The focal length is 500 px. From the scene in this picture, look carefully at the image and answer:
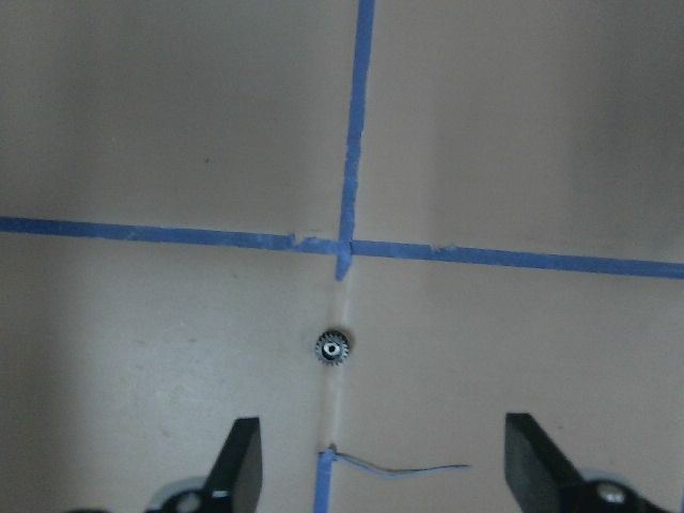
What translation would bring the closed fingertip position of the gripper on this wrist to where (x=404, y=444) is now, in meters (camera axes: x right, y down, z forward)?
(0.029, 0.069, 0.176)

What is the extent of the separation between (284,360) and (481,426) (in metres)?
0.139

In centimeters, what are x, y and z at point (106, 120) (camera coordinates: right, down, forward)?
(-15.3, -8.8, 32.0)

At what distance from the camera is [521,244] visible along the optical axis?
1.051 feet

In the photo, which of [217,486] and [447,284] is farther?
[447,284]

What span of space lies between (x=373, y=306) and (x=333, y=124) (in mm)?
120

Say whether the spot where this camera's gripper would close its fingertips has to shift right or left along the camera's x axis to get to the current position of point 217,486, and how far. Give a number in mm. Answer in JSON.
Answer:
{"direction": "left", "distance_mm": 41}

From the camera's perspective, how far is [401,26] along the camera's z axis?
30.9cm

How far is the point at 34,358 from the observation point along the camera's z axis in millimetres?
337

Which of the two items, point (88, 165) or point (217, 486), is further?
point (88, 165)

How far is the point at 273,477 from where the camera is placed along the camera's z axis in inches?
13.40

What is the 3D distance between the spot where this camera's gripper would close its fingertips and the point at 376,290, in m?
0.170

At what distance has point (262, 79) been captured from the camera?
0.314 meters

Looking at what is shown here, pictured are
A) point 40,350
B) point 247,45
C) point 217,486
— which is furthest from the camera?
point 40,350

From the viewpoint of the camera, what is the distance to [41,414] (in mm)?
341

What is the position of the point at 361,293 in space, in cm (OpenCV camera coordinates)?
(1.2, 2.4, 32.6)

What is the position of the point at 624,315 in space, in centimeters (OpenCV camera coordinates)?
(18.3, 3.9, 32.3)

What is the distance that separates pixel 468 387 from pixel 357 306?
9.2cm

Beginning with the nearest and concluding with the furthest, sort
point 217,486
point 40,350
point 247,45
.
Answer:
point 217,486 → point 247,45 → point 40,350

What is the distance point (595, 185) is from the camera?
0.315 meters

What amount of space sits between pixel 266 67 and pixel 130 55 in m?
0.087

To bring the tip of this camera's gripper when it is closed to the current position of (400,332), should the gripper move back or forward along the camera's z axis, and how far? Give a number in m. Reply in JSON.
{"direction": "forward", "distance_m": 0.168}

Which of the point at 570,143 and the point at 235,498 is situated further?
the point at 570,143

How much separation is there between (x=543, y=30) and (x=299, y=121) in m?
0.161

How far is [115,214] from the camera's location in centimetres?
32.6

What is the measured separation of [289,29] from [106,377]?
0.259 meters

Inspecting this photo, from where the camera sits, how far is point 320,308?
0.328m
